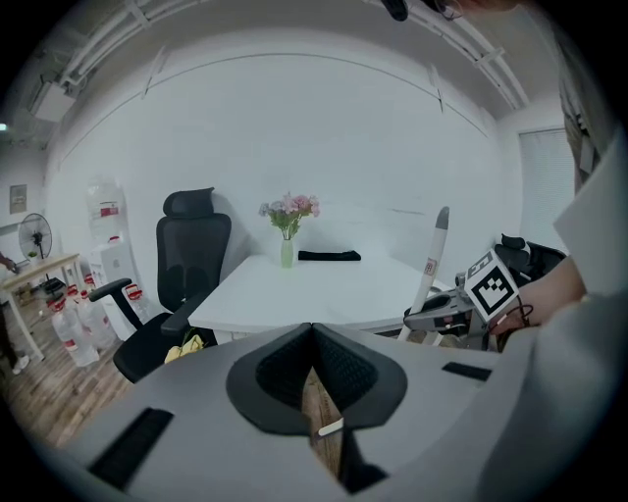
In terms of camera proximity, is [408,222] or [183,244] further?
[408,222]

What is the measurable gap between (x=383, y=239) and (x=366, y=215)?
0.684 feet

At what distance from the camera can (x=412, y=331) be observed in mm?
225

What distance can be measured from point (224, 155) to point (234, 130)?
6.33 inches

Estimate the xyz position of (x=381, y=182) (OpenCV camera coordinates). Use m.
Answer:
(0.440, -0.437, 0.834)

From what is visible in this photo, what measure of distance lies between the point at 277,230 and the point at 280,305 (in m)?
0.546

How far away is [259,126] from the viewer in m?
0.679

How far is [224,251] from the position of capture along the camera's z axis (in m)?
0.698

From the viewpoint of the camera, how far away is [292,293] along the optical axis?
465 millimetres

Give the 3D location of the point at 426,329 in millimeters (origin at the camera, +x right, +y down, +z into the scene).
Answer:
(197, 134, 200)

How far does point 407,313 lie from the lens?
0.250 m

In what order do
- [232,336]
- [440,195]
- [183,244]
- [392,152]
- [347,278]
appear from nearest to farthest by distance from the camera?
[232,336] → [347,278] → [183,244] → [392,152] → [440,195]

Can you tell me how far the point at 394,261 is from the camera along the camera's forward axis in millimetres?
850

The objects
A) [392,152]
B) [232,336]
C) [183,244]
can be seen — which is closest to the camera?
[232,336]

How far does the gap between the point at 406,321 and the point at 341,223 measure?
0.716m

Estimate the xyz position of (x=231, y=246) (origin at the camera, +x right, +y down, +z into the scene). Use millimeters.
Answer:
(-493, -33, 849)

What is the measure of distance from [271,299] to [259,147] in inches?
31.94

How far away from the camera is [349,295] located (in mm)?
460

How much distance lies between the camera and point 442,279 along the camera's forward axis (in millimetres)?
1069

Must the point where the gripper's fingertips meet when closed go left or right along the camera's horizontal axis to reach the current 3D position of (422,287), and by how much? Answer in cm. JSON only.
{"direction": "right", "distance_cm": 19.1}

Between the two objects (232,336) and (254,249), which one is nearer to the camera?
(232,336)

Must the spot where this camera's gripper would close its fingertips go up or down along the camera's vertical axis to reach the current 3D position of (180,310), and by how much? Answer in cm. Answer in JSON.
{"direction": "down", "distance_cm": 12.8}

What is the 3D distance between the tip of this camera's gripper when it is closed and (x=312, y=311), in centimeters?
28.6

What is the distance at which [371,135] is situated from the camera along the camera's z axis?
2.449ft

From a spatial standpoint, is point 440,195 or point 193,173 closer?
point 193,173

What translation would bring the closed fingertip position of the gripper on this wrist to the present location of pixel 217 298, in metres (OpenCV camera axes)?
(-0.290, 0.087, 0.282)

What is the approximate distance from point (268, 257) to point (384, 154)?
3.163 ft
